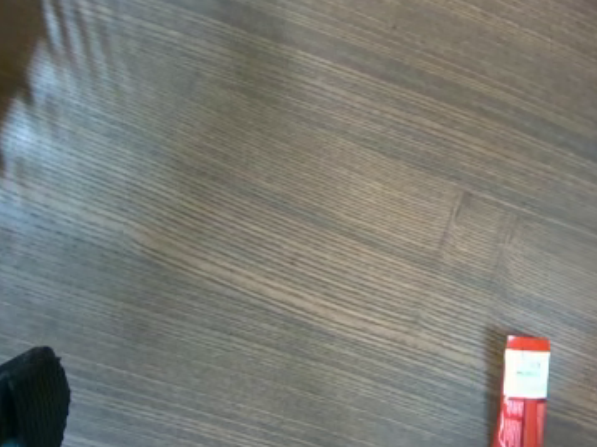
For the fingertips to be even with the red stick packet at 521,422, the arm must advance 14.3 cm.
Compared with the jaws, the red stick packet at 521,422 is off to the right.
